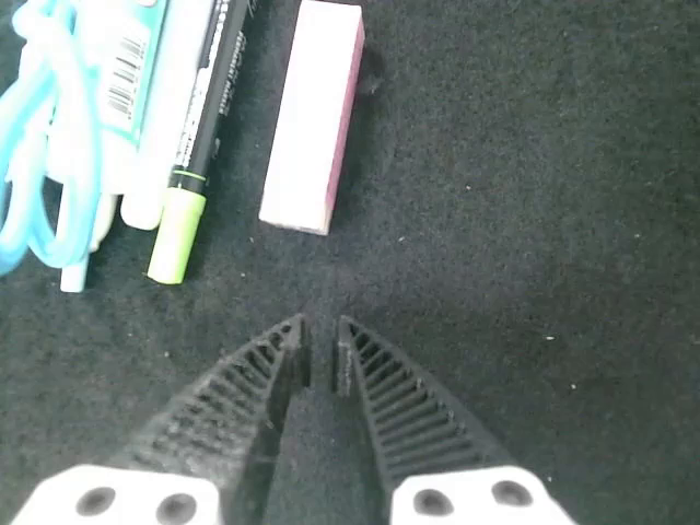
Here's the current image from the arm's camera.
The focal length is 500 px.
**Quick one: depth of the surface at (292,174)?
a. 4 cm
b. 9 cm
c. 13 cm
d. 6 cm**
c

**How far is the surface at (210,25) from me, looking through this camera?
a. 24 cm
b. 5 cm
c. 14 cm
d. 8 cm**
c

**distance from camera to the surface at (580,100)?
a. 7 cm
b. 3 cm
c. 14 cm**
c

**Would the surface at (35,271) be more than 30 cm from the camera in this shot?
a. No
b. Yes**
a

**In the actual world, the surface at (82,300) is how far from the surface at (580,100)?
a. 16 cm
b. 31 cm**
a

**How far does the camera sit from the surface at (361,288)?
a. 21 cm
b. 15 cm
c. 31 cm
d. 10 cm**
b

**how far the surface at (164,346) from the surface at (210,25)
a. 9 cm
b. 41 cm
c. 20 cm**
a

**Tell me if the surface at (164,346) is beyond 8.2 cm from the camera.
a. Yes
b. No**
a

